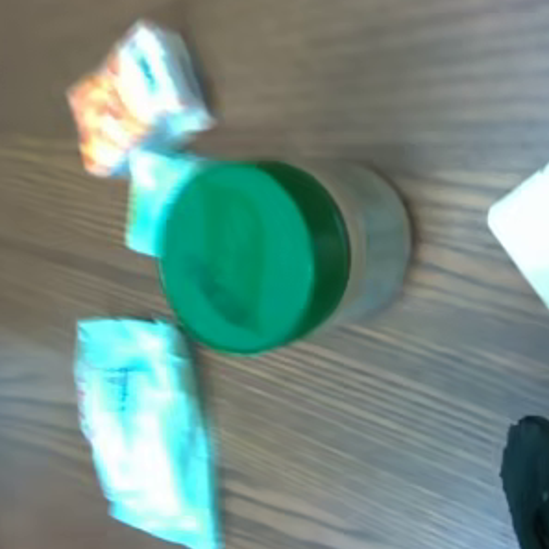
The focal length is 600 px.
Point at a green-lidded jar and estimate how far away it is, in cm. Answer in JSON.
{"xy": [268, 276], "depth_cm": 19.1}
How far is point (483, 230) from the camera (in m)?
0.23
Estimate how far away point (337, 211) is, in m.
0.20
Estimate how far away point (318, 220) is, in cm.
18.6
